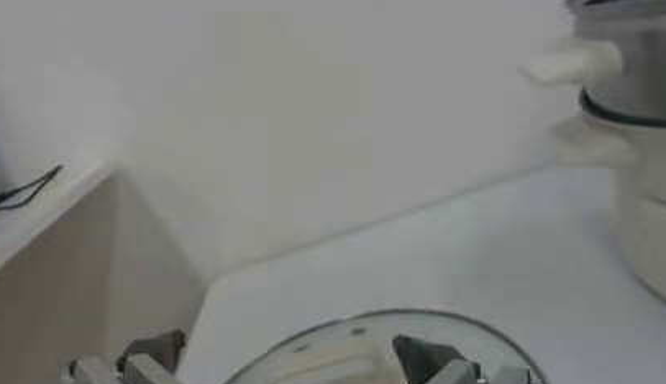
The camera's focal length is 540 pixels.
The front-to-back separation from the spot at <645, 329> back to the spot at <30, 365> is 14.3 inches.
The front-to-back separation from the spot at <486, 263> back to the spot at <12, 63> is 3.8 inches.
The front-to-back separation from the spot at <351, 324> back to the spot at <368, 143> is 7.0 inches.
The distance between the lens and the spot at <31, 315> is 28.8 inches.
